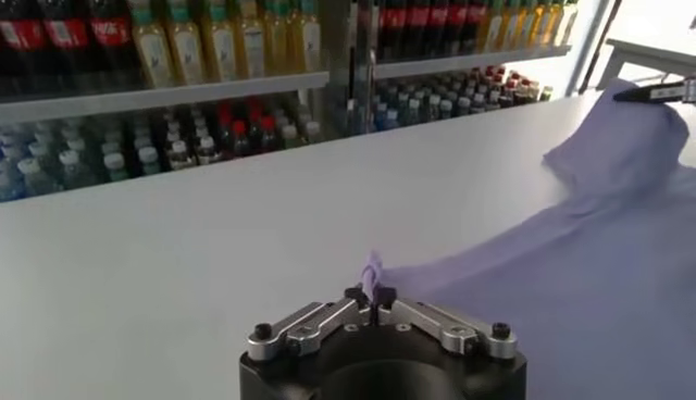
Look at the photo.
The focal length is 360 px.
**Question:** How far away does point (513, 20) sit from the point where this was shot in mm? Number only.
**Answer:** 1143

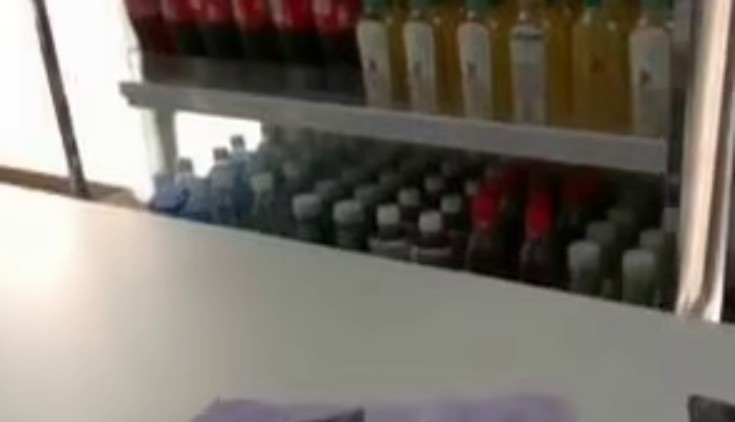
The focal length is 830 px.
**Question:** How far away does point (316, 253) sit from the point where this was shot in mm? Number only.
**Answer:** 499

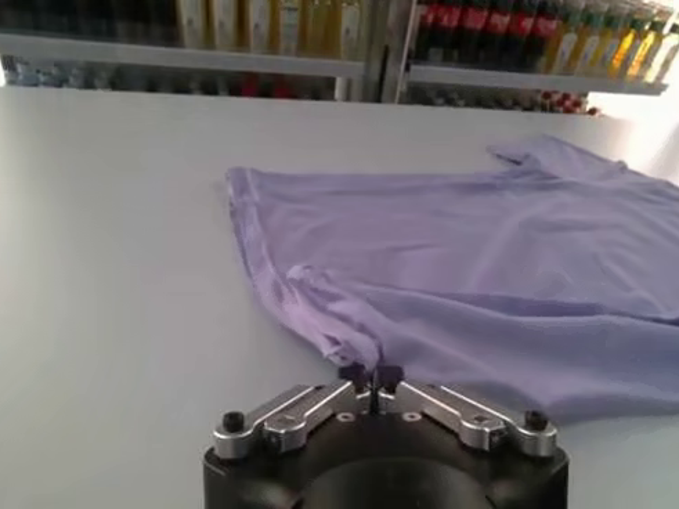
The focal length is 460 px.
**Question:** How far away does point (461, 293) sit from the point where this was shot in mm? Number only.
**Answer:** 342

